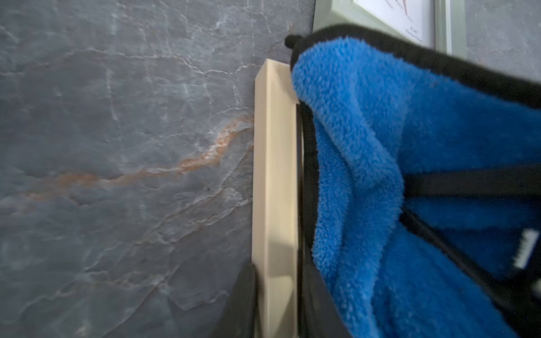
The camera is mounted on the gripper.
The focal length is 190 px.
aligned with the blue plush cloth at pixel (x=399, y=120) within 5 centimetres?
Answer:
No
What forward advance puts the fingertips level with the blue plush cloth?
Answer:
2.5 centimetres
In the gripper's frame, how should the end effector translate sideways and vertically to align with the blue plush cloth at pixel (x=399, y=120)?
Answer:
5.9 centimetres right; 6.6 centimetres up
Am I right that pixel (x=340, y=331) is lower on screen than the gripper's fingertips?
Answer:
Yes
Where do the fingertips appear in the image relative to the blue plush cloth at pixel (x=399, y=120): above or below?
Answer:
Below
